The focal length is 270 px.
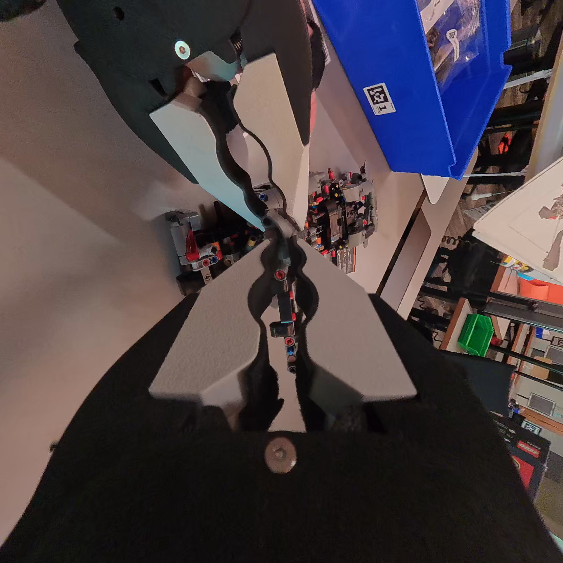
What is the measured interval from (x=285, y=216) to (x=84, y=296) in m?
0.17

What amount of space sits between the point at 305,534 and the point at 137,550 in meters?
0.02

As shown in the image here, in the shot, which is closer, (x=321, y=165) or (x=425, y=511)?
(x=425, y=511)

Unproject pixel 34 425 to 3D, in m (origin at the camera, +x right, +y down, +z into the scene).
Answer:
(-0.184, 0.106, 0.212)

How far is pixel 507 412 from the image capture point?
1.07m

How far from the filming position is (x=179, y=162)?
0.14 m

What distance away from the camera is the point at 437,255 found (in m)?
2.36

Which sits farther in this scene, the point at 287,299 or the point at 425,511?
the point at 287,299

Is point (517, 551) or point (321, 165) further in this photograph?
point (321, 165)

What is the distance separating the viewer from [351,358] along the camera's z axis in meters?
0.07

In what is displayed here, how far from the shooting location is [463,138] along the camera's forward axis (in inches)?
15.12

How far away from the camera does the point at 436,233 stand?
613mm

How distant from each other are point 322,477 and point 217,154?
14.1 cm

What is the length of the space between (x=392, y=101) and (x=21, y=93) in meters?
0.34

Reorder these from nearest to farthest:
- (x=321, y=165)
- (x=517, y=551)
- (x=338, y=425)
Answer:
1. (x=517, y=551)
2. (x=338, y=425)
3. (x=321, y=165)

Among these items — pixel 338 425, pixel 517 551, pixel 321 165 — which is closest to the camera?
pixel 517 551

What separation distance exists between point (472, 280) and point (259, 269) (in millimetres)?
1967

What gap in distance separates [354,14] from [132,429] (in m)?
0.36

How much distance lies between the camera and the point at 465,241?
1702 millimetres

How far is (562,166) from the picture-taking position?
1.181 feet

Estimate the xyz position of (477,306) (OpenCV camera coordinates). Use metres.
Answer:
(1.179, 0.138, 1.631)

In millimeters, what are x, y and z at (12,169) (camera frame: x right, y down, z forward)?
(-166, -70, 166)

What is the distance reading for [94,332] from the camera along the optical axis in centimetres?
22.0
